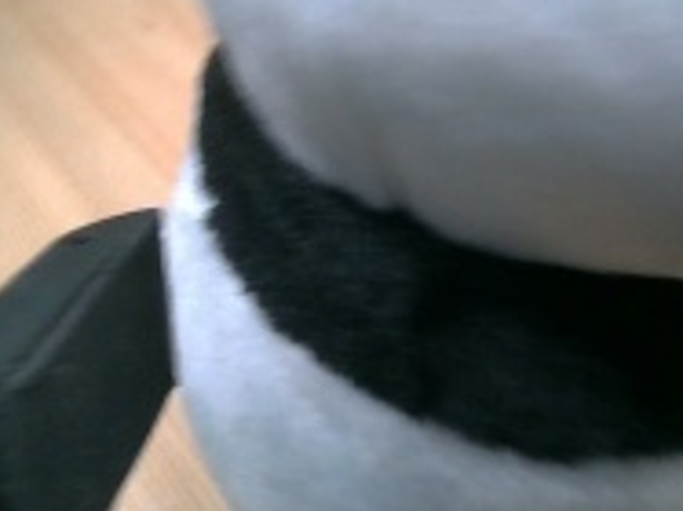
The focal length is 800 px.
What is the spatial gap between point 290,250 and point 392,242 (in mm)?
10

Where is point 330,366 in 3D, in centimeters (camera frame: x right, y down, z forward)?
(-0.1, 1.0, 7.5)

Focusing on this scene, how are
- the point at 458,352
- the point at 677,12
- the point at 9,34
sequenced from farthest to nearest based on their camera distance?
1. the point at 9,34
2. the point at 458,352
3. the point at 677,12

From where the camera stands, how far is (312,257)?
0.243ft

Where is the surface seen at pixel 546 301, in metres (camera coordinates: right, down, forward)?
(0.019, 0.004, 0.071)

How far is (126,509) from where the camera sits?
0.679 feet

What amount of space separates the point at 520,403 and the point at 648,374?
12 millimetres

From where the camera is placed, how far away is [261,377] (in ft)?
0.260

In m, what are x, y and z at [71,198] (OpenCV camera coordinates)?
(-0.093, -0.020, 0.285)

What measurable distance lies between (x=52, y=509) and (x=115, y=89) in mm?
284

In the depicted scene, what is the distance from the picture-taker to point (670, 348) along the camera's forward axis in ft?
0.235

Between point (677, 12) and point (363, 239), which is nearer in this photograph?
point (677, 12)

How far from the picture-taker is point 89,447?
7.4 cm

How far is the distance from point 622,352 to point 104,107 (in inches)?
11.22

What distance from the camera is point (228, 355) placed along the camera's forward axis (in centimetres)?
8.2

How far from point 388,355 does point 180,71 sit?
0.284 meters

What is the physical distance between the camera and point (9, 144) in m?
0.309

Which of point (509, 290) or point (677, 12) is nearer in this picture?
point (677, 12)

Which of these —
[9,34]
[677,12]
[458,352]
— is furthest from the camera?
[9,34]

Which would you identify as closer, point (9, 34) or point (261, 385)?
point (261, 385)

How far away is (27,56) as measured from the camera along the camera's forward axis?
1.153 feet

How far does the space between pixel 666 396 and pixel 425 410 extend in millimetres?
22

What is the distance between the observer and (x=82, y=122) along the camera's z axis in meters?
0.315
